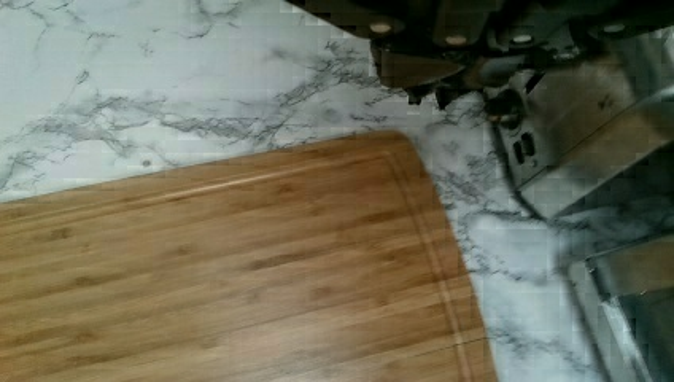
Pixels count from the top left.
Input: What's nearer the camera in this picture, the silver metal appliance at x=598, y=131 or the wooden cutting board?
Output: the silver metal appliance
